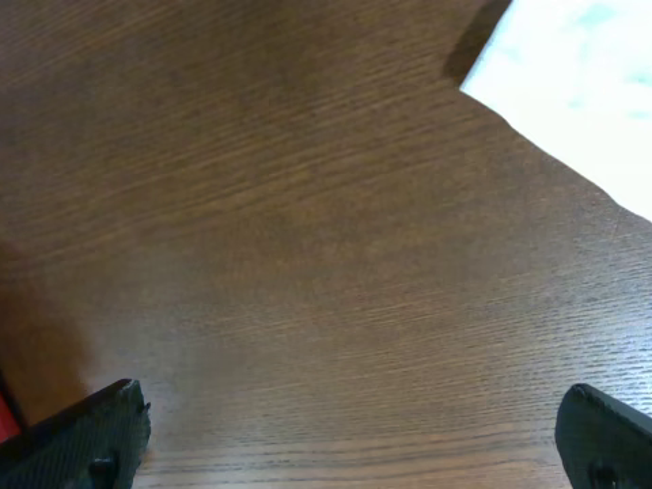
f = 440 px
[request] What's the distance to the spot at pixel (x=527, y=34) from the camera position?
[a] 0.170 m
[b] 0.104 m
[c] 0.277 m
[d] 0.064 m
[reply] a
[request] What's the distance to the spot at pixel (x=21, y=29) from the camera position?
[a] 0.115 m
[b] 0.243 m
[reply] b
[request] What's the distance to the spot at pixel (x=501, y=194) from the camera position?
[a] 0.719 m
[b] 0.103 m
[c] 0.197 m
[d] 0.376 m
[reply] c
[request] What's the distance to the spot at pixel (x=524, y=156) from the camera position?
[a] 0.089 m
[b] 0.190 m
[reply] b
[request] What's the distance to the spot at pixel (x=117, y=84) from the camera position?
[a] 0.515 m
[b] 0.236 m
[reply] b
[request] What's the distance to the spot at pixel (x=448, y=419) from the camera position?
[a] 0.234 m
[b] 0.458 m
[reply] a
